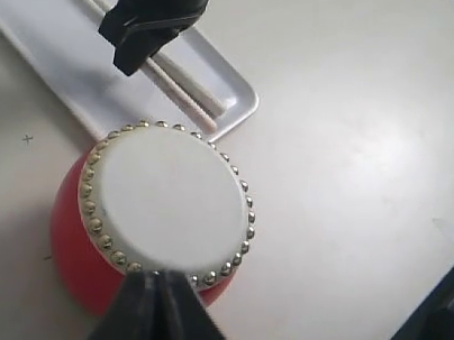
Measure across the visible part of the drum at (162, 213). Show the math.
Physical size ≈ 13.9 cm
Endpoints: (50, 224), (252, 205)
Apparent size = √((252 - 50)² + (224 - 205)²) = 203 px
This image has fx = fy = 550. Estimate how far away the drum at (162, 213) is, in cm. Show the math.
Depth = focal length · physical size / apparent size = 550 · 13.9 / 203 = 37.7 cm
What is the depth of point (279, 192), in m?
0.532
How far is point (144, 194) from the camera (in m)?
0.346
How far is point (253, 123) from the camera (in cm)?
56.7
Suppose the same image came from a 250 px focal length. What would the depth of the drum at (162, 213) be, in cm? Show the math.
Depth = focal length · physical size / apparent size = 250 · 13.9 / 203 = 17.1 cm
